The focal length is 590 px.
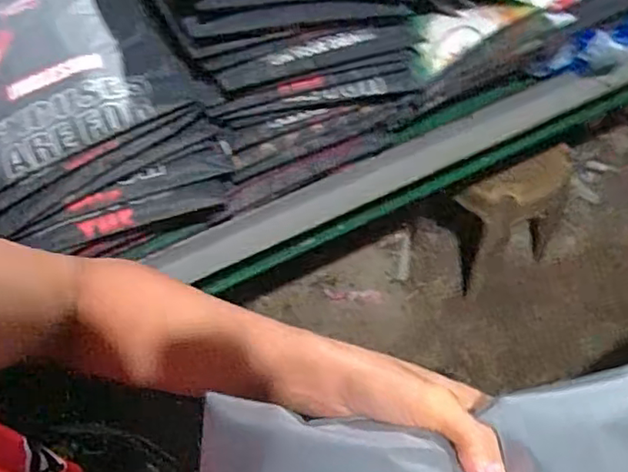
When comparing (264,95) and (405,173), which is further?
(405,173)

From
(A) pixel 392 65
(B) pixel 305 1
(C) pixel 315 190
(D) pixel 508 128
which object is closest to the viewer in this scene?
(B) pixel 305 1

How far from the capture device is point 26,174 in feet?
2.06

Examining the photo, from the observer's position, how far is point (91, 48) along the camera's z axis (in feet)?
2.22

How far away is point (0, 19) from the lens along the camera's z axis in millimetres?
704

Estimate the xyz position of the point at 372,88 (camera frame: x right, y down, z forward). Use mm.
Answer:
(72, -177, 724)

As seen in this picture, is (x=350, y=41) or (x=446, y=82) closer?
(x=350, y=41)

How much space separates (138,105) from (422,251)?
123.8cm

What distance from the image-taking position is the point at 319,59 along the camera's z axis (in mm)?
678

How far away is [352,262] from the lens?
5.789 ft

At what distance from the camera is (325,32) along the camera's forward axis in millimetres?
663

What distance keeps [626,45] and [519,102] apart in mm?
203

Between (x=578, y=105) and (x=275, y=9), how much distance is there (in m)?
0.55

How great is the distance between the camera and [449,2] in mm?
731

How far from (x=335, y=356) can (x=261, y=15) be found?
39.7cm

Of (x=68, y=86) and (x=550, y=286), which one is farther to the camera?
(x=550, y=286)

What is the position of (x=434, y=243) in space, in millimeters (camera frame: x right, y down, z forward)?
(359, 24, 1744)

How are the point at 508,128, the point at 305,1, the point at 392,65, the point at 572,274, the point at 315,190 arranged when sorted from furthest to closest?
the point at 572,274 > the point at 508,128 > the point at 315,190 > the point at 392,65 > the point at 305,1

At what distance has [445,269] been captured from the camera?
67.68 inches

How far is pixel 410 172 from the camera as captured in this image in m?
0.85

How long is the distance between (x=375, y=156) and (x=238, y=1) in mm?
301

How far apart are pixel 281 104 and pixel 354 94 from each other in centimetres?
9.3

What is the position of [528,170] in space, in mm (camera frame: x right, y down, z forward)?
(510, -154, 1395)
